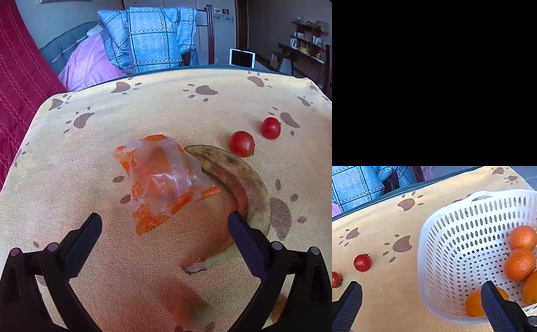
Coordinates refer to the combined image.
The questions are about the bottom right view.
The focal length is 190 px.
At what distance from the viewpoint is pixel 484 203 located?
24.0cm

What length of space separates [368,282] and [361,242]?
122 mm

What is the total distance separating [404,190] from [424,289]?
391mm

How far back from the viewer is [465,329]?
0.191 m

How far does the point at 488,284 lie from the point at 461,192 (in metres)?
0.333

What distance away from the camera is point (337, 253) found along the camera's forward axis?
1.235ft

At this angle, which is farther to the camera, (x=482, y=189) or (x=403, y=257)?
(x=482, y=189)

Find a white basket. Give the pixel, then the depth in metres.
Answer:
(452, 231), 0.255 metres

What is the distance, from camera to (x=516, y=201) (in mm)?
231

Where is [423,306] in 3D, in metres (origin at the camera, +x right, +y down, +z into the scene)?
(-0.014, 0.073, 0.229)

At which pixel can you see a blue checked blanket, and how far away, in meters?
(361,166), 0.645 meters

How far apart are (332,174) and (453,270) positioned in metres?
0.660

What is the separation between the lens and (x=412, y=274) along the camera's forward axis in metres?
0.275

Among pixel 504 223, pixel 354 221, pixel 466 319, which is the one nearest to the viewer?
pixel 466 319

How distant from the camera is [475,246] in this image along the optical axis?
0.862 feet

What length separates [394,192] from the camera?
0.520 meters

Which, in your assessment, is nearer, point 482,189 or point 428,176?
point 482,189

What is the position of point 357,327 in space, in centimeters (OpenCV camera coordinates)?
(-10.4, 11.0, 22.9)

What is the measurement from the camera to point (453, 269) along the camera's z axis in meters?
0.244
